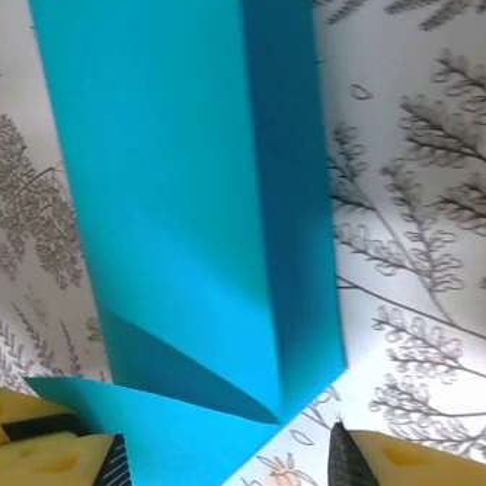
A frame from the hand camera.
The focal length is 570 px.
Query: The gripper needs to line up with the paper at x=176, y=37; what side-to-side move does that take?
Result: Roughly 0.010m left for the paper.
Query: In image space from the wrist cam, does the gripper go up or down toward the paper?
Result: Needs to go up.
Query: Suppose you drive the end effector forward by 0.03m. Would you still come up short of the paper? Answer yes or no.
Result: yes
